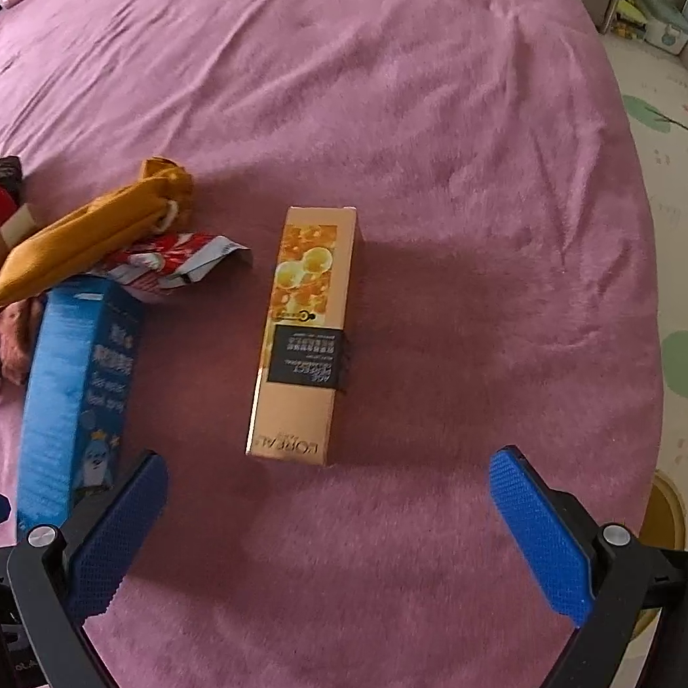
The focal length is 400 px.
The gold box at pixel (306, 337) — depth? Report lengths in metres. Approximately 0.177 metres.
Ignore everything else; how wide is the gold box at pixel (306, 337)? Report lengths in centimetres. I'd say 3.6 centimetres.
